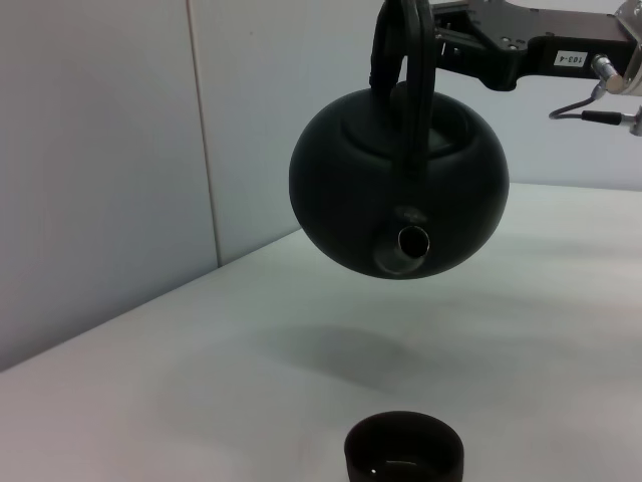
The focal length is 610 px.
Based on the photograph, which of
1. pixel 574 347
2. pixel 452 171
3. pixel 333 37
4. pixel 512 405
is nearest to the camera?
pixel 452 171

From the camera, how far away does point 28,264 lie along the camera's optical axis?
435mm

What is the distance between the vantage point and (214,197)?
570 mm

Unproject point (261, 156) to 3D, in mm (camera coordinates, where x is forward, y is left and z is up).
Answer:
(614, 53, 88)

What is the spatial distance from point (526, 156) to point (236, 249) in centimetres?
41.3

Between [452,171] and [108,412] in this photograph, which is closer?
[452,171]

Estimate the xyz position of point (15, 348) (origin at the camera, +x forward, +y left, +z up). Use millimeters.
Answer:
(437, 211, -75)

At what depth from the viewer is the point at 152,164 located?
20.00 inches

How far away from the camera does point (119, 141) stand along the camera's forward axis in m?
0.478

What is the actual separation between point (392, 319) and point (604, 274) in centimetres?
18.7

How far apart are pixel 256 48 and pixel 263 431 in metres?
0.384

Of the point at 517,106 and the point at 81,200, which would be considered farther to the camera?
the point at 517,106

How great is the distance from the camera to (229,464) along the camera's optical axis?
1.013 ft

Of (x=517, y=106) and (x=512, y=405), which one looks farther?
(x=517, y=106)

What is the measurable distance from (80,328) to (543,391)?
337mm

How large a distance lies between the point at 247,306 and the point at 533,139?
0.475 meters

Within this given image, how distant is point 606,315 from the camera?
42.9 cm

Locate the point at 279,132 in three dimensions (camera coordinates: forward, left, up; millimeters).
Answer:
(630, 36, 115)

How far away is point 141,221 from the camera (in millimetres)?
508

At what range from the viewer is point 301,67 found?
2.110ft

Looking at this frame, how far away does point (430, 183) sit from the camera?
28.2 centimetres

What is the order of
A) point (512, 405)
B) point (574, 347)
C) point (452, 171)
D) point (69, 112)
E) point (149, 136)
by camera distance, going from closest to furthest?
point (452, 171) → point (512, 405) → point (574, 347) → point (69, 112) → point (149, 136)

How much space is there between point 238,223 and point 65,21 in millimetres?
240
